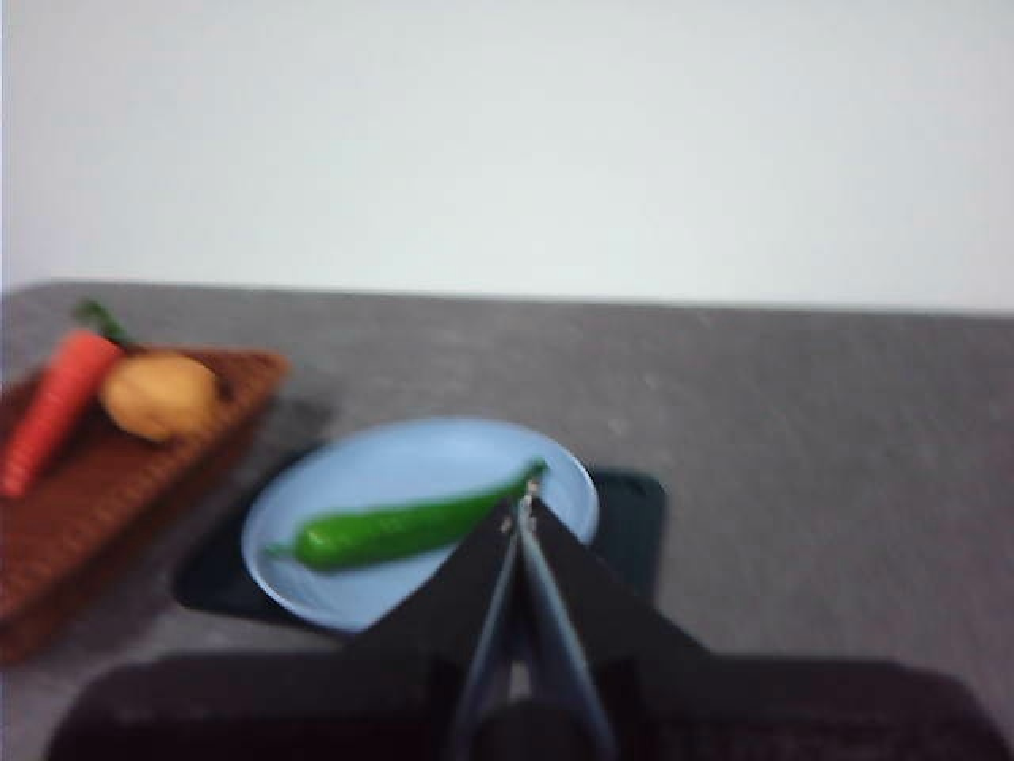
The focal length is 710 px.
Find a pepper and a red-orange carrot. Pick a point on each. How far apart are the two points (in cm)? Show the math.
Pepper: at (385, 531), depth ≈ 39.7 cm
Red-orange carrot: at (86, 355), depth ≈ 54.0 cm
Gap in the image plane ≈ 27.1 cm
Depth gap = 54.0 - 39.7 = 14.3 cm
Straight-line distance = sqrt(gap in the image plane^2 + depth gap^2) = sqrt(27.1^2 + 14.3^2) = 30.6 cm
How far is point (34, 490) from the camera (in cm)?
49.4
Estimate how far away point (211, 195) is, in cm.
85.1
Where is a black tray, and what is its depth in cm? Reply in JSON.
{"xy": [213, 582], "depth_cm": 41.0}
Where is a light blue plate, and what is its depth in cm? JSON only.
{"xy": [428, 458], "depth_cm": 49.5}
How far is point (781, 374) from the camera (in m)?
0.603
